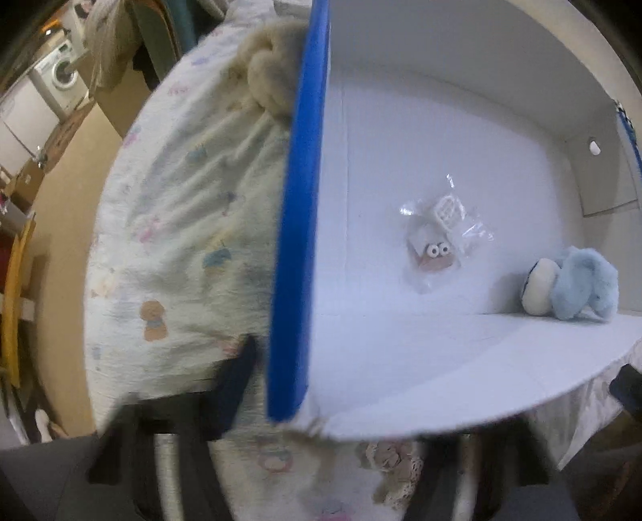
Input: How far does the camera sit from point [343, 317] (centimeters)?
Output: The camera is 14.0 cm from point [343, 317].
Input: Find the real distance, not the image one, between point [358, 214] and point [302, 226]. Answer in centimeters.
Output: About 12.6 cm, straight-line.
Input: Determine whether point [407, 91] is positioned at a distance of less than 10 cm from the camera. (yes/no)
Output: no
